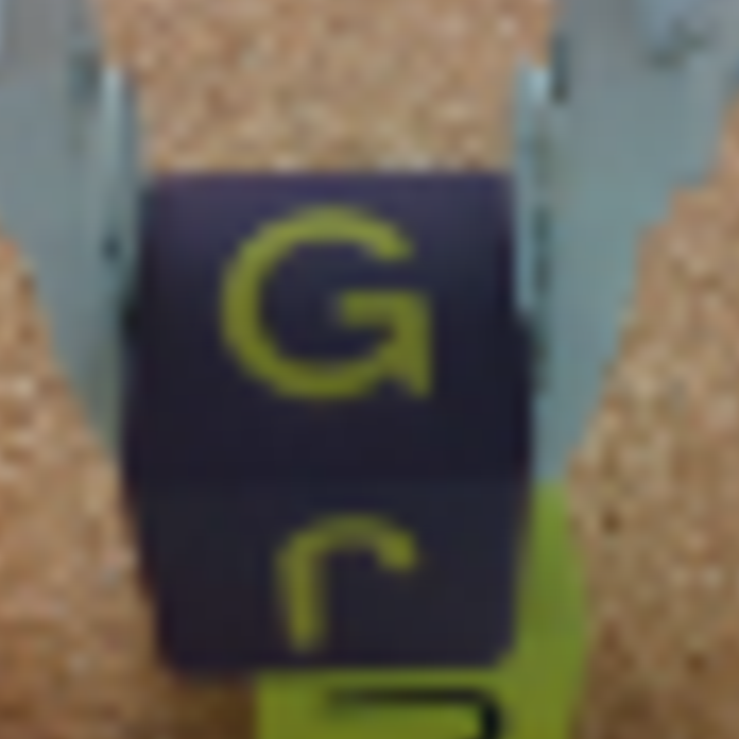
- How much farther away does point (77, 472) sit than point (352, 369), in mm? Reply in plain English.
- Around 65mm, I think.
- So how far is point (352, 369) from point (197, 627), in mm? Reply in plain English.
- Somewhere around 39mm.
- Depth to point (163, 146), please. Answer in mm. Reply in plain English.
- It's roughly 288mm from the lens.
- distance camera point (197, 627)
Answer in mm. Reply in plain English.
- Roughly 198mm from the viewpoint.
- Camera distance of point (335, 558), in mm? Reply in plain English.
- About 185mm.
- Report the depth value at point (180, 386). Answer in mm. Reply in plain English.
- 177mm.
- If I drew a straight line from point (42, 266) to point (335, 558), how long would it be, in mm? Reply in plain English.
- 42mm or so.
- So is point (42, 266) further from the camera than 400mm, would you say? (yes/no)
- No.
